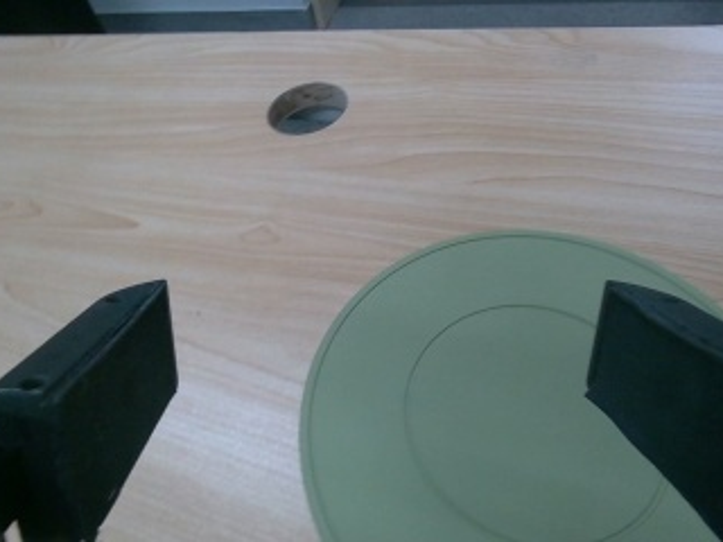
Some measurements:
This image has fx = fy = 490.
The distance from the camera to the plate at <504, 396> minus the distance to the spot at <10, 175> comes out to -13.2 centimeters.
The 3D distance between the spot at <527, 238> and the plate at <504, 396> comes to 7.2 centimeters.
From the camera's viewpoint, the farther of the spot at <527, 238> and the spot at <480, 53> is the spot at <480, 53>.
